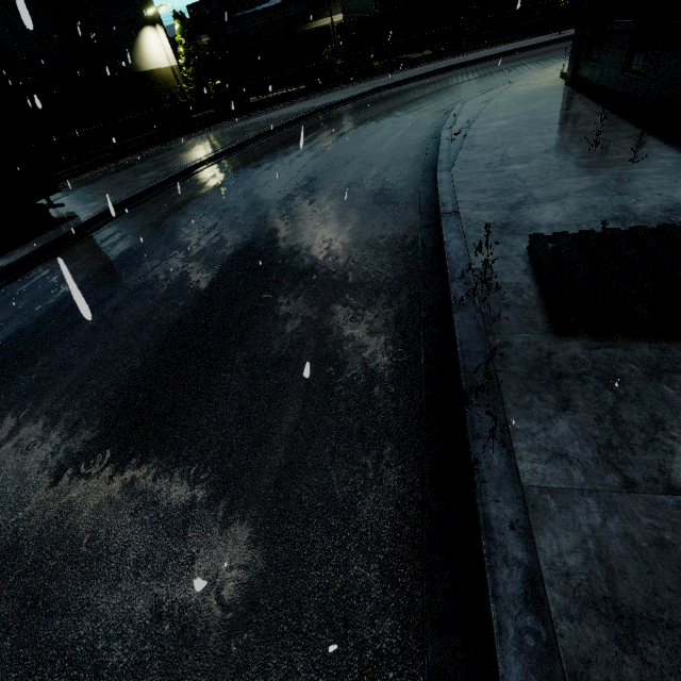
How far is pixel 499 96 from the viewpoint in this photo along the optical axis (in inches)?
531

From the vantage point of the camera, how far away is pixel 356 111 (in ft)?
64.1

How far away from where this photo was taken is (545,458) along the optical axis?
8.77 ft

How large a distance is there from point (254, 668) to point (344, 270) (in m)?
5.14

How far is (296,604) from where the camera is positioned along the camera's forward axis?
2492mm

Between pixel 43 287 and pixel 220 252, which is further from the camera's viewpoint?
pixel 43 287

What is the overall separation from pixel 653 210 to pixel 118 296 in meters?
9.55

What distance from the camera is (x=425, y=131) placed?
12.7m

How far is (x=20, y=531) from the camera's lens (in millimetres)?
3391

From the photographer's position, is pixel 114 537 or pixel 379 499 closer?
pixel 379 499

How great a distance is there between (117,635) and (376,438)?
99.4 inches

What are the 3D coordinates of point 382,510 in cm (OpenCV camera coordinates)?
(35, 143, 287)

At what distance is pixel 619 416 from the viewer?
2805mm

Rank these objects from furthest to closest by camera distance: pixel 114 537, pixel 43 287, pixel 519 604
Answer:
pixel 43 287 > pixel 114 537 > pixel 519 604

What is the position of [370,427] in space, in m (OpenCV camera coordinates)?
(0.31, 0.89, 3.51)

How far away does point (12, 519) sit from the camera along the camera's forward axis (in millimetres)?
3512

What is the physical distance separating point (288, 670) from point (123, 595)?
152 cm

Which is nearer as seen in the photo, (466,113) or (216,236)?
(216,236)

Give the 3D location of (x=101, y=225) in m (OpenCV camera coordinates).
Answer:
(-8.04, -3.89, 11.46)

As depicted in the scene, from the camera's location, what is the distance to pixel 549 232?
5168 millimetres

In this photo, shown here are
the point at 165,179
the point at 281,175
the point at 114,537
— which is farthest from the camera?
the point at 165,179

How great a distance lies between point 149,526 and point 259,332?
2.76 meters

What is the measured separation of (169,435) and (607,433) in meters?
4.31
